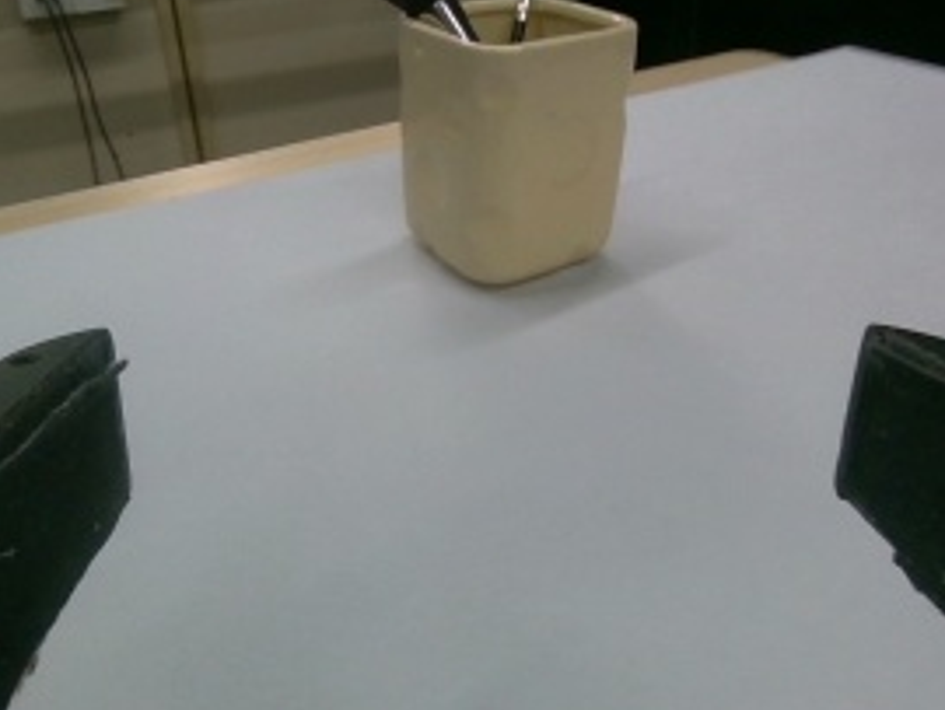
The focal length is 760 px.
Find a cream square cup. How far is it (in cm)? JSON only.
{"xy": [512, 106], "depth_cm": 29.0}
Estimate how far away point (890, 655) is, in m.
0.19
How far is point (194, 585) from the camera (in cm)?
21.3
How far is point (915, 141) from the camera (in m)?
0.48
